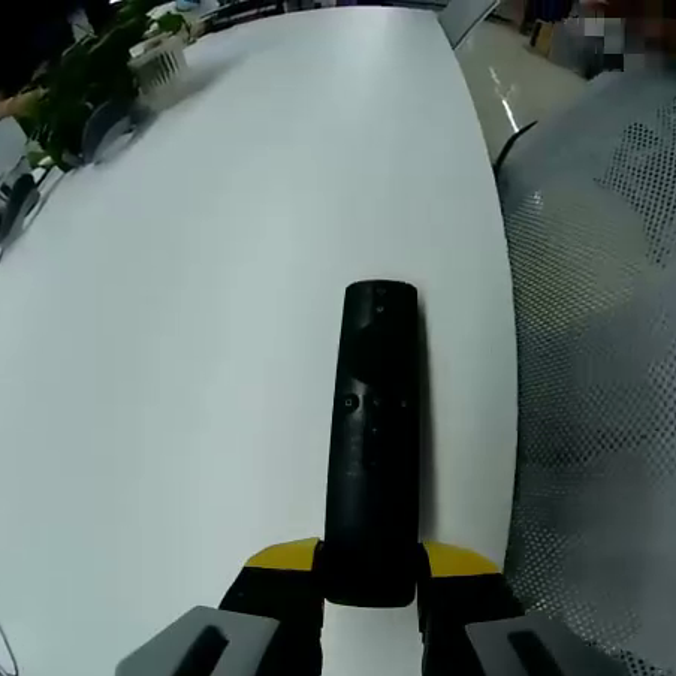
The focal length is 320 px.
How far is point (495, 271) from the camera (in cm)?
17.3
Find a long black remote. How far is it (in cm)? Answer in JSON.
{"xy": [368, 549], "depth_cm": 10.4}
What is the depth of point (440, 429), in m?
0.15
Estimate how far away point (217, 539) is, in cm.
13.7
